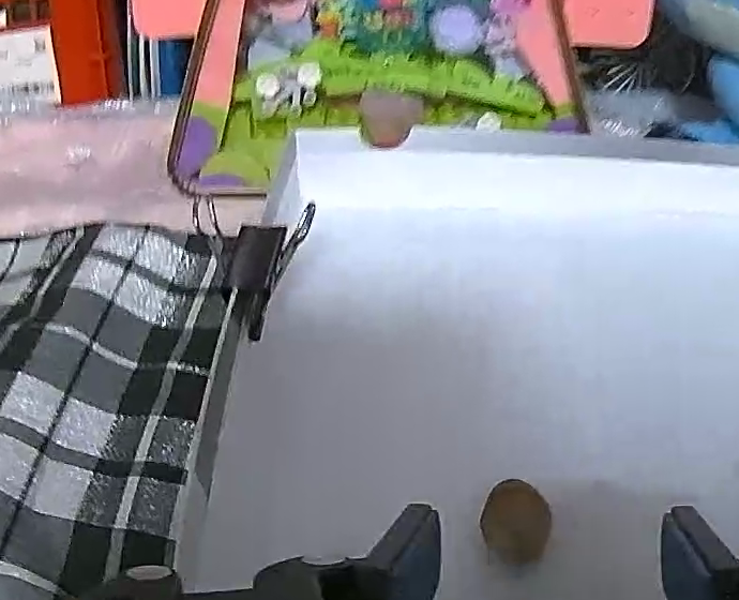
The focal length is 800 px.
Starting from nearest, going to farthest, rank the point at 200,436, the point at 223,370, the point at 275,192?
the point at 200,436
the point at 223,370
the point at 275,192

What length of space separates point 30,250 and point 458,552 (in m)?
0.208

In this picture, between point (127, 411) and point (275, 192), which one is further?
point (275, 192)

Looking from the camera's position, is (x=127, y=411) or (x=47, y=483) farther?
(x=127, y=411)

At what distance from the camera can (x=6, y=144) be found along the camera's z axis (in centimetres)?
36.9

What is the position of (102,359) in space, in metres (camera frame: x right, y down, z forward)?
(-0.086, 0.018, 0.246)

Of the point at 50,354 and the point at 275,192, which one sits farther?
the point at 275,192

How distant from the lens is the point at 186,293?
0.280 meters

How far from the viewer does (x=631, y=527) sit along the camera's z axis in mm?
195

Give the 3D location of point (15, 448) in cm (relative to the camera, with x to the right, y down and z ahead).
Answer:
(-10.3, 4.0, 20.9)

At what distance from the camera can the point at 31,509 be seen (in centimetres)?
19.5

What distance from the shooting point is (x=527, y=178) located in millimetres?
308

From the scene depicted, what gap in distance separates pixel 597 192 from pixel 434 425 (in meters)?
0.136

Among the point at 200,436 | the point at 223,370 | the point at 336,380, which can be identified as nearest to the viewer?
the point at 200,436

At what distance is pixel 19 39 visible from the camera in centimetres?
38.9

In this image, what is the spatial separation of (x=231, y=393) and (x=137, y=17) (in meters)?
0.205

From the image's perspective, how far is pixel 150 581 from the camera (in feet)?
0.308

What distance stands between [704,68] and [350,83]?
19.2 centimetres

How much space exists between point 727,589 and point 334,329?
18.0cm

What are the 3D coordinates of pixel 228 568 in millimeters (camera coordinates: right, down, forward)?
(-34, 60, 173)

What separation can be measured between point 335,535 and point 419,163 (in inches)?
6.40

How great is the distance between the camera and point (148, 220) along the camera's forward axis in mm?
318

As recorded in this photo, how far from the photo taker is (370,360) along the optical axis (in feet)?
0.805
